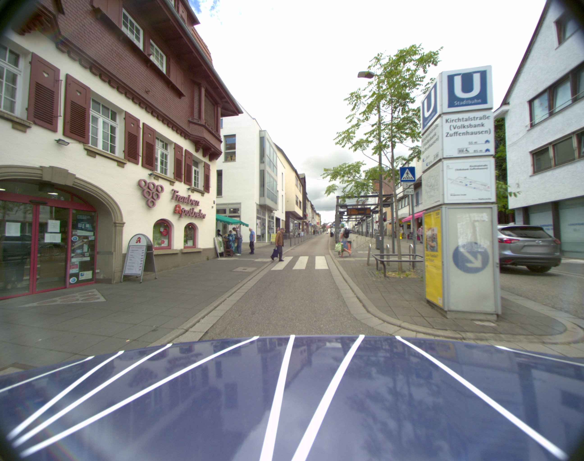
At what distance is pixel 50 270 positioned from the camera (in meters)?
6.38

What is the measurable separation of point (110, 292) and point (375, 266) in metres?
8.48

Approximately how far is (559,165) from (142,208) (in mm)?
17153

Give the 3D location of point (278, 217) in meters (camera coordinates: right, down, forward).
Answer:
(-1.79, -1.84, 24.98)

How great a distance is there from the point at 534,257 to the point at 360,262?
17.0ft

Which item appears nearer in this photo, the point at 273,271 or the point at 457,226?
the point at 457,226

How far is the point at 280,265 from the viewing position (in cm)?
977

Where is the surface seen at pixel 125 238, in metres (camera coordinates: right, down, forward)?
(-5.21, 0.19, 6.37)

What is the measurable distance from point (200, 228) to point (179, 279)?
361 centimetres

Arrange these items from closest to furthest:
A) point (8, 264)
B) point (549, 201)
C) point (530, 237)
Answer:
point (8, 264) < point (530, 237) < point (549, 201)

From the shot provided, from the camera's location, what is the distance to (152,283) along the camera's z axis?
21.2 ft

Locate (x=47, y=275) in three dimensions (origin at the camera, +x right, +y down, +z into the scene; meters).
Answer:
(-7.57, 1.32, 6.33)

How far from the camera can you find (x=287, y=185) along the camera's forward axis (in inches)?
1276

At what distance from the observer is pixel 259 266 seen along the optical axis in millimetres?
9698

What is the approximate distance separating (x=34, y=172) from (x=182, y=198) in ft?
14.8

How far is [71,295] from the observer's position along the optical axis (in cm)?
519

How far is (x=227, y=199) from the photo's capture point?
57.9ft

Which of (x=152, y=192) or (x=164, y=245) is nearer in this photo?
(x=152, y=192)

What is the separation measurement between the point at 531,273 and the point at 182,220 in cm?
1297

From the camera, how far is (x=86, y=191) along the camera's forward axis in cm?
531

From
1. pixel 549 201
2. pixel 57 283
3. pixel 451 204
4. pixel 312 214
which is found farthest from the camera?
pixel 312 214

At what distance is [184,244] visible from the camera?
9575mm

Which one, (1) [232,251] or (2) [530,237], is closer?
(2) [530,237]
